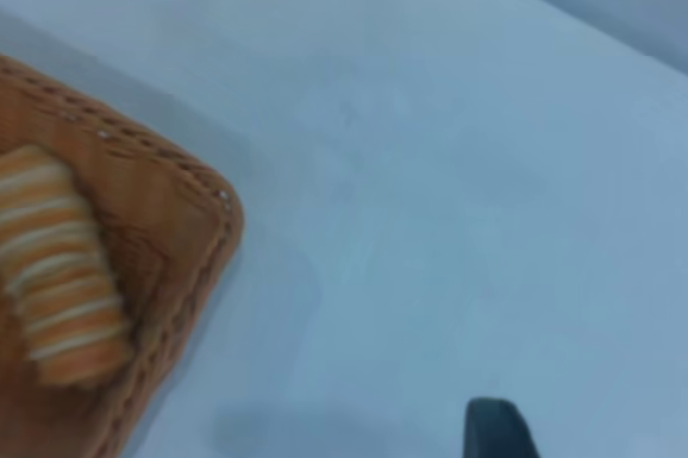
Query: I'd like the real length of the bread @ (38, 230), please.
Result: Roughly 14.8 centimeters.
